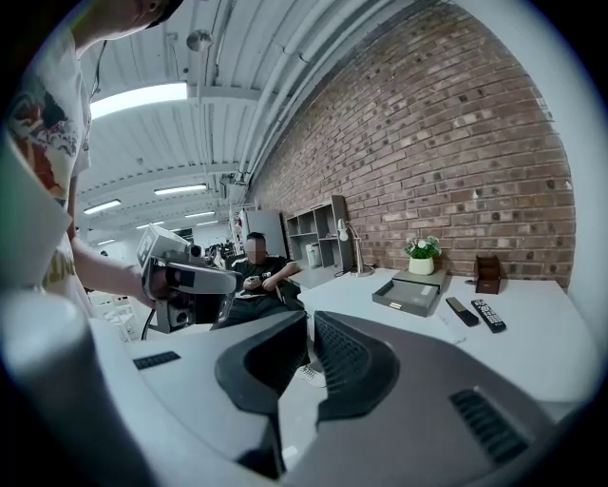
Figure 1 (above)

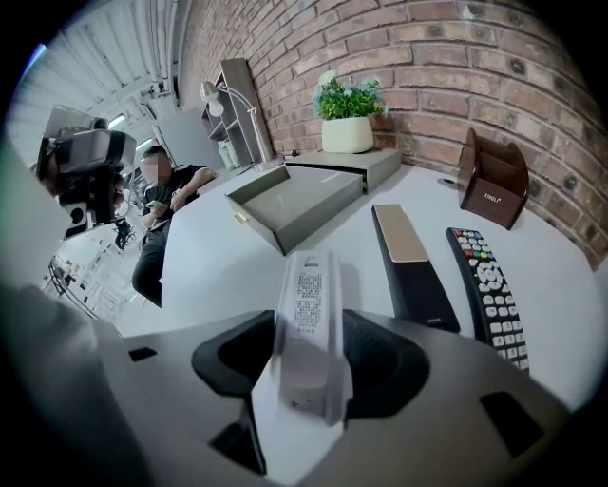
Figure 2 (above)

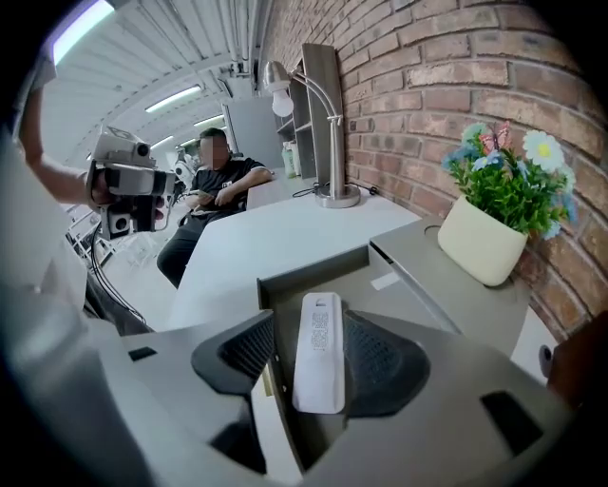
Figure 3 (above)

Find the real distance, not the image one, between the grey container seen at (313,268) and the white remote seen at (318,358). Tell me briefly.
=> They're about 4.5 in apart.
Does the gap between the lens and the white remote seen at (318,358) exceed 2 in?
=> Yes.
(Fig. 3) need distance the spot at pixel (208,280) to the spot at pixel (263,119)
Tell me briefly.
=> Looks like 68.8 in.
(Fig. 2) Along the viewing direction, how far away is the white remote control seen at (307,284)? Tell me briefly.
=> 4.0 in from the camera.
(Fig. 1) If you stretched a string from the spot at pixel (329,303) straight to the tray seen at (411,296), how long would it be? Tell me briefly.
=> Approximately 14.6 in.
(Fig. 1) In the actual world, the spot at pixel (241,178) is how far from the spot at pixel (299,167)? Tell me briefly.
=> approx 84.1 in
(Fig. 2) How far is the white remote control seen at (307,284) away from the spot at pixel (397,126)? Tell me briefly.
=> Just about 17.6 in.
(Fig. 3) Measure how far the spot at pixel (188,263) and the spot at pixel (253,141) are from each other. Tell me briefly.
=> roughly 62.3 in
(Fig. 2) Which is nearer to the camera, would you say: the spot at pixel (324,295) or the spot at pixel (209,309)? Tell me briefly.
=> The spot at pixel (324,295) is the nearer one.
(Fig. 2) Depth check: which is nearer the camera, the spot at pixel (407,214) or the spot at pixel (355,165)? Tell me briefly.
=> The spot at pixel (407,214) is nearer the lens.
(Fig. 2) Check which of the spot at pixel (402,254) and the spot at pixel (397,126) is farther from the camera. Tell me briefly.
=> The spot at pixel (397,126).
